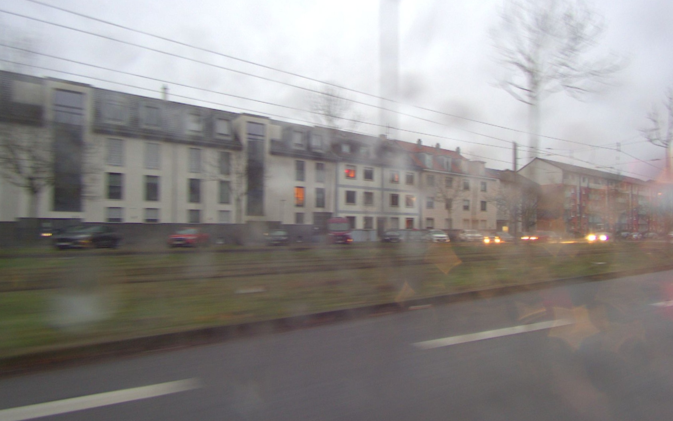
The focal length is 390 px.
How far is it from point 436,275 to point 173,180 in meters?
32.1

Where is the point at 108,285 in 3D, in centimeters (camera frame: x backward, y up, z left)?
(-739, -136, 432)

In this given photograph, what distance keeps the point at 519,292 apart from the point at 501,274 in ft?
4.13

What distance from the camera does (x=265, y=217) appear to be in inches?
1647

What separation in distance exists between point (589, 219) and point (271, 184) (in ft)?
189

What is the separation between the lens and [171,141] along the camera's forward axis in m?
36.2

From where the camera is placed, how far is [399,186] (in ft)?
176

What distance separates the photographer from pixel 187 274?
334 inches

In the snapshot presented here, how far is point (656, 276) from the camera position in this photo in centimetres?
1182

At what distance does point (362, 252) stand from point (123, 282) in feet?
38.5

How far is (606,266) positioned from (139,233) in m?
33.9

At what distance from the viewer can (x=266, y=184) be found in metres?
41.8

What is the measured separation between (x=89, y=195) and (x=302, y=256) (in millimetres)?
25761

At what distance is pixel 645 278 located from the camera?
11145 millimetres

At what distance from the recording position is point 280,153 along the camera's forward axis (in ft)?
141

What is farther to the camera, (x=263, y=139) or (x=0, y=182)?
(x=263, y=139)

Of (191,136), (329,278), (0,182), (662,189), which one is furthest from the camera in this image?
(191,136)

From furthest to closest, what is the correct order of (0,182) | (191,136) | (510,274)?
(191,136) > (0,182) > (510,274)

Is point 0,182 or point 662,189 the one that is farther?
point 0,182

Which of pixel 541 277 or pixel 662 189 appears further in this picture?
pixel 662 189

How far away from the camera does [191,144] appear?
37.4 metres

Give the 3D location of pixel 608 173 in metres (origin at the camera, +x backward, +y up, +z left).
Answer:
(-44.43, 4.00, -30.63)

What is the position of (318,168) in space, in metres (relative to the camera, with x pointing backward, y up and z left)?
(-45.94, 4.76, 2.03)
